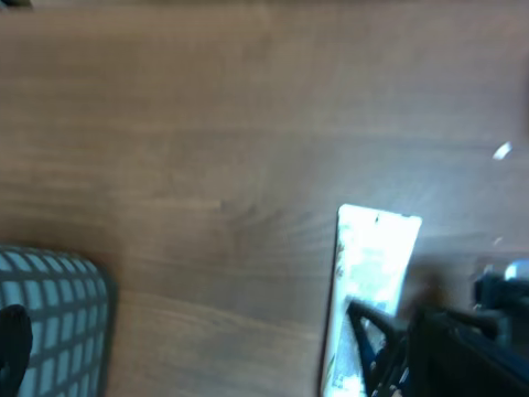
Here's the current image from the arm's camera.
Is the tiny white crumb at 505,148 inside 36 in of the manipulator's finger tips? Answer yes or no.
yes
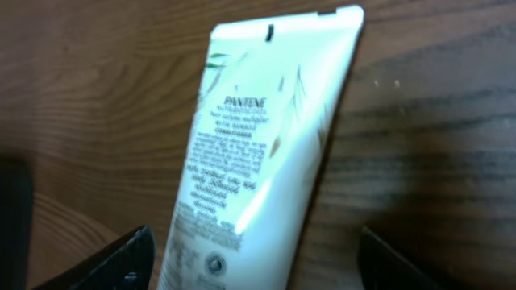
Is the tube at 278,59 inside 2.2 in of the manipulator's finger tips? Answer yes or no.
no
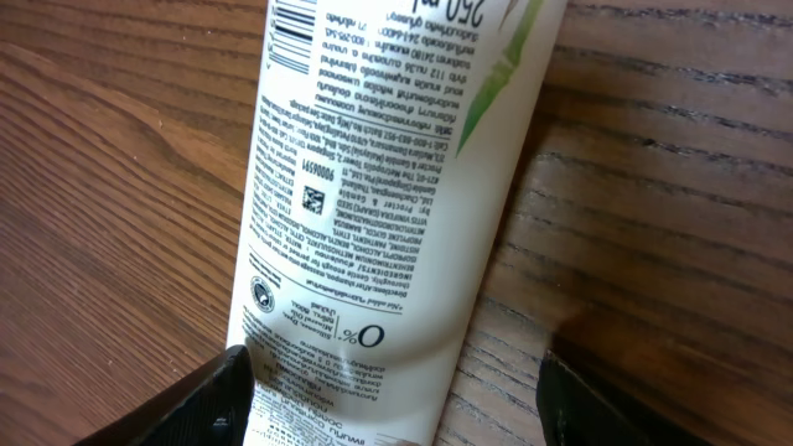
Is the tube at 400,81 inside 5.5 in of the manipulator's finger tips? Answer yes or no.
yes
